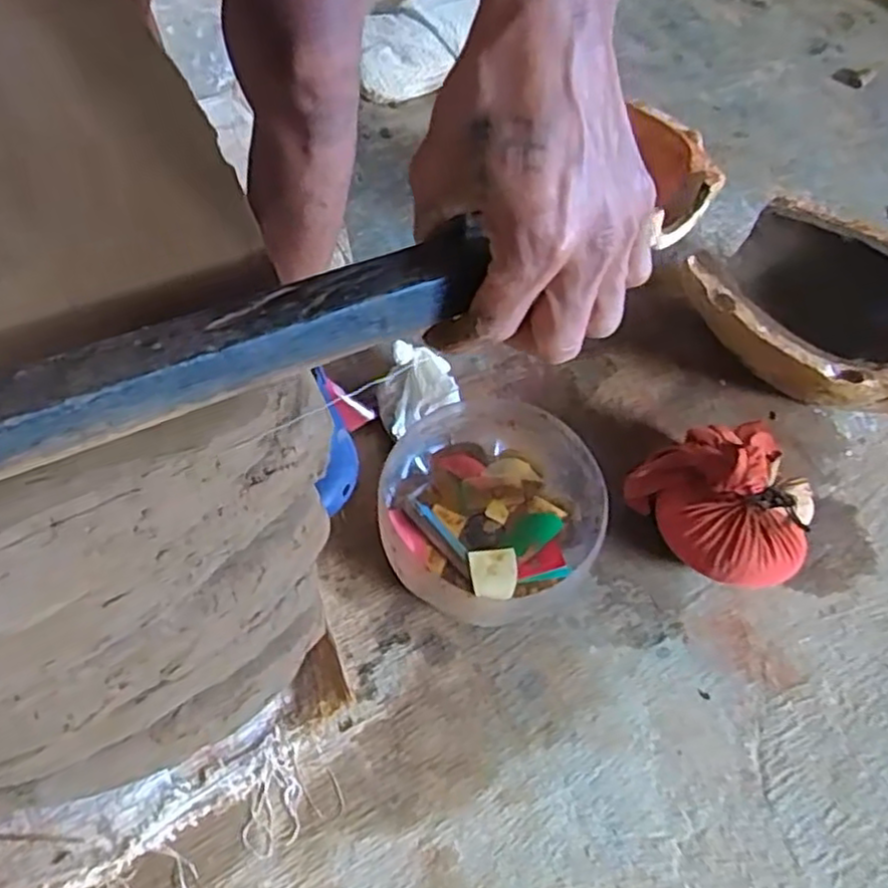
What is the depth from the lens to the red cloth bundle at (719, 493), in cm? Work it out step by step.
Opposite edges: (624, 501), (814, 501)
Physical span across the view: about 22.7 cm
Span in the image = 814 - 624 = 190 px
Focal length: about 710 px
Depth = focal length * physical span / span in the image = 710 * 22.7 / 190 = 84.8 cm
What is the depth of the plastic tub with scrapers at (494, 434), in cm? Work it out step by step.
Opposite edges: (376, 512), (608, 512)
Physical span across the view: about 26.6 cm
Span in the image = 608 - 376 = 232 px
Depth = focal length * physical span / span in the image = 710 * 26.6 / 232 = 81.4 cm
